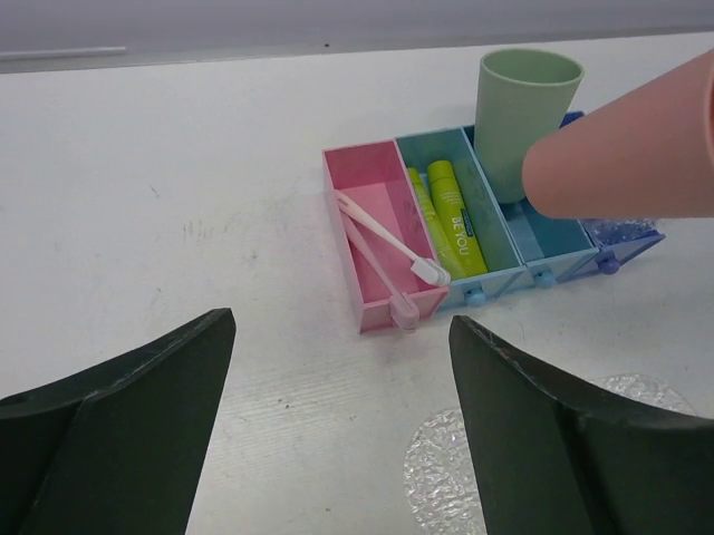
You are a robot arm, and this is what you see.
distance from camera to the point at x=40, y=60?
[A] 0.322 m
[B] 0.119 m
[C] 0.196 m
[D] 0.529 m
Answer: [D] 0.529 m
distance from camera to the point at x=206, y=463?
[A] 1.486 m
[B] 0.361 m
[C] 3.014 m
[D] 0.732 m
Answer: [B] 0.361 m
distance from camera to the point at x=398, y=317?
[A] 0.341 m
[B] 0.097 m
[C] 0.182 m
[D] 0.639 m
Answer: [A] 0.341 m
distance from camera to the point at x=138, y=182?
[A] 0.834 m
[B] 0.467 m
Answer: [B] 0.467 m
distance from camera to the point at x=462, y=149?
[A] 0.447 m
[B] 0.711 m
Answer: [A] 0.447 m
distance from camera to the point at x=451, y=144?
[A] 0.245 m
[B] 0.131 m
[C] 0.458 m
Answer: [C] 0.458 m
